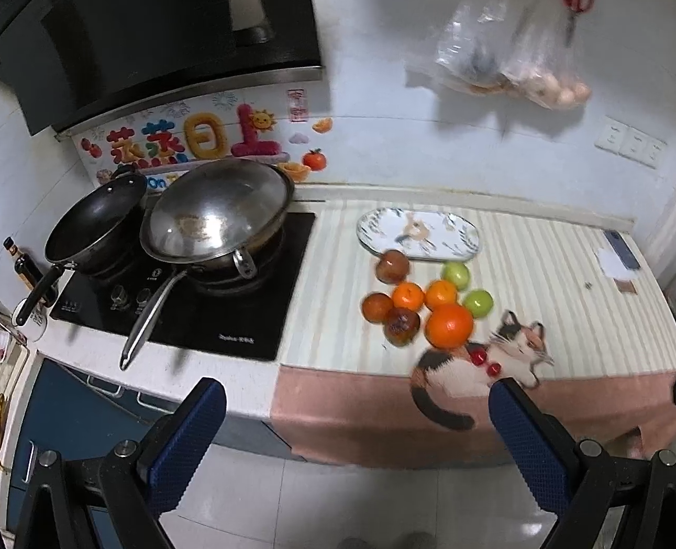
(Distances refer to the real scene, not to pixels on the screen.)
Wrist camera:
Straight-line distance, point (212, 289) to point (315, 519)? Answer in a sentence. The distance is about 0.920 m.
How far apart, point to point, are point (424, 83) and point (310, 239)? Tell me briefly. Estimated: 0.430 m.
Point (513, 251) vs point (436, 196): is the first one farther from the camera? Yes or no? no
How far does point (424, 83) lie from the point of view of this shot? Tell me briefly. Maybe 0.567 m.
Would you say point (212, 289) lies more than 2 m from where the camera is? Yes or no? no
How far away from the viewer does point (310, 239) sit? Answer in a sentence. It's 0.728 m away.
